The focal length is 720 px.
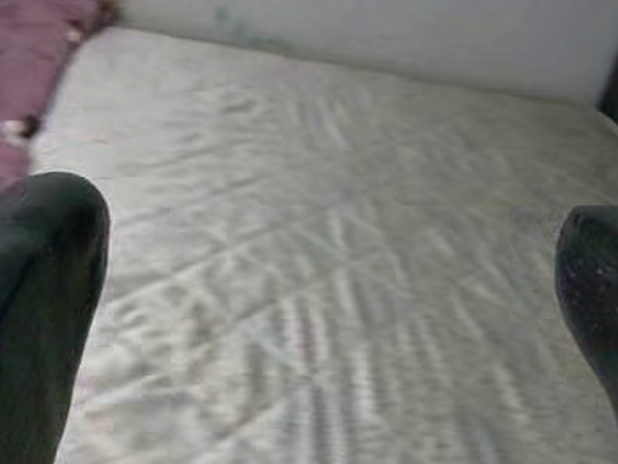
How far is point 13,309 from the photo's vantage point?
2.72 inches

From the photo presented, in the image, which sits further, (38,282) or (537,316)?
(537,316)

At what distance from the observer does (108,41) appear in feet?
4.074

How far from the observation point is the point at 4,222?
0.081m

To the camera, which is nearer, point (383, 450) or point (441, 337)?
point (383, 450)

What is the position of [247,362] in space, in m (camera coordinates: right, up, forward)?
(-0.055, -0.115, 0.650)

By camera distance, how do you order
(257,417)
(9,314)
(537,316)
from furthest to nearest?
1. (537,316)
2. (257,417)
3. (9,314)

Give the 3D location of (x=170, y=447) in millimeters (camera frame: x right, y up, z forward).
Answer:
(-105, -162, 556)

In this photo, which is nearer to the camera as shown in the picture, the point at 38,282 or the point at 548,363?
the point at 38,282

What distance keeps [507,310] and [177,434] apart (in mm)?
414

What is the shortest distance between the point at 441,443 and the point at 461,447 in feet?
0.059

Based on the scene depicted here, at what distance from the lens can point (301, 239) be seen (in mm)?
842

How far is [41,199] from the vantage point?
0.088 meters

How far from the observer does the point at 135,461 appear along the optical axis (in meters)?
0.538

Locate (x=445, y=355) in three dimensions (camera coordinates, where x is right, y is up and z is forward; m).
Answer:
(0.134, -0.121, 0.726)

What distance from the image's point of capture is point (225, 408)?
0.601 metres

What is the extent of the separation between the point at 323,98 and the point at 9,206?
3.871ft

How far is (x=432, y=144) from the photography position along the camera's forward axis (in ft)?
3.853

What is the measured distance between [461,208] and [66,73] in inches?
24.61

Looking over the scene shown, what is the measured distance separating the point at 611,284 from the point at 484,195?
0.991 meters

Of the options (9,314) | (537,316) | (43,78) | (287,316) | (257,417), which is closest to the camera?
(9,314)

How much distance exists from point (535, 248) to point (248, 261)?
40.3 centimetres

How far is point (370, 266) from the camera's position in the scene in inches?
32.63
